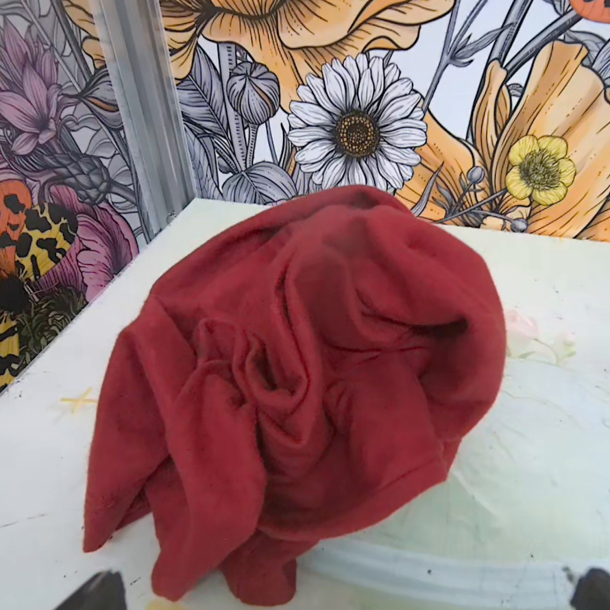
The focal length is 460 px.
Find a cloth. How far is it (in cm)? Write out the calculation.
Pixel: (306, 367)
Endpoints: (161, 596), (408, 209)
Apparent span = sqrt((408 - 161)**2 + (596 - 209)**2) = 459 px
True span ~ 16.5 cm
Depth = focal length * true span / apparent span = 460 * 16.5 / 459 = 16.5 cm
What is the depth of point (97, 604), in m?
0.082
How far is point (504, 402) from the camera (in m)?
0.269
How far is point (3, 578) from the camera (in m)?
0.195
